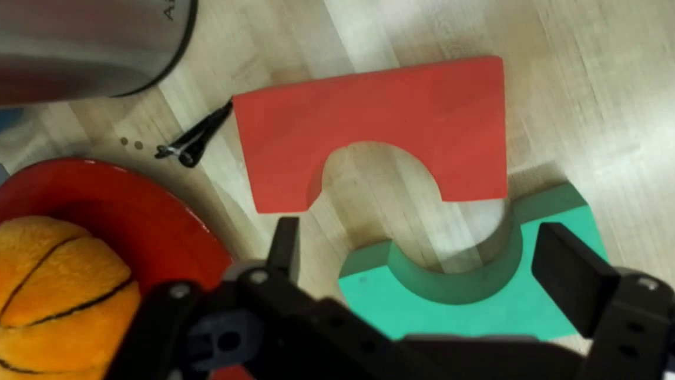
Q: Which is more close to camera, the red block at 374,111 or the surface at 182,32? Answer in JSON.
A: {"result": "red block at 374,111"}
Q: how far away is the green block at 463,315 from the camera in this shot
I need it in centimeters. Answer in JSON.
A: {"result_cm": 26.2}
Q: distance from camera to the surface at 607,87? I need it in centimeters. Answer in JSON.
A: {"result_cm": 23.8}
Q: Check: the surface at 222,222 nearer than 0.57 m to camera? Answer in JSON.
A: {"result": true}
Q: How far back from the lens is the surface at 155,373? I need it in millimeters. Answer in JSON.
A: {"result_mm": 80}
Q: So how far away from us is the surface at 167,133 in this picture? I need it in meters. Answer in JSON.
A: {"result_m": 0.318}
